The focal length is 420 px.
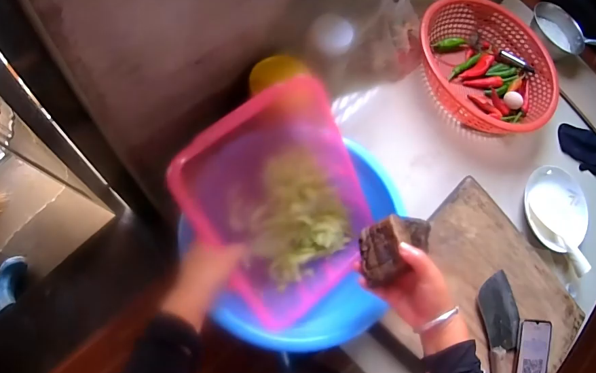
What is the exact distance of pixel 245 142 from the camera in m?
0.557

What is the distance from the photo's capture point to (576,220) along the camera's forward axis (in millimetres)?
739

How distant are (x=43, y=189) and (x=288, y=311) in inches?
56.85

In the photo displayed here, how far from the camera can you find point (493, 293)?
64.3 centimetres

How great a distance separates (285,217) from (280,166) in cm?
7.8

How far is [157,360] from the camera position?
38.5 centimetres

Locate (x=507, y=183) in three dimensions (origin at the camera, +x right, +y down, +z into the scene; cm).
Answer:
(43.3, -0.5, 78.4)

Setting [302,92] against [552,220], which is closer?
[302,92]

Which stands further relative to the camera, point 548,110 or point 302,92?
point 548,110

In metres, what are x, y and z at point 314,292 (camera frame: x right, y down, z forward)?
(0.025, 0.161, 0.625)

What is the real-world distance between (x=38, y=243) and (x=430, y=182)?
1337 millimetres

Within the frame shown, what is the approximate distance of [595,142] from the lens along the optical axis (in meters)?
0.818

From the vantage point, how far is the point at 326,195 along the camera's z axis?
1.982ft

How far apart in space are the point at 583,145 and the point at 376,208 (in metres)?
0.604

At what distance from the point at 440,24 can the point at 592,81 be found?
1.564 ft

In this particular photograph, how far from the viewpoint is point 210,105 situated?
2.048ft

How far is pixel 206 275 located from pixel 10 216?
71.26 inches

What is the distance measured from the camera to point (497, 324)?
0.632 metres

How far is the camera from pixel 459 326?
0.442 m

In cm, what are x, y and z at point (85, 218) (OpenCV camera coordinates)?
(-74.9, 11.6, 133.8)
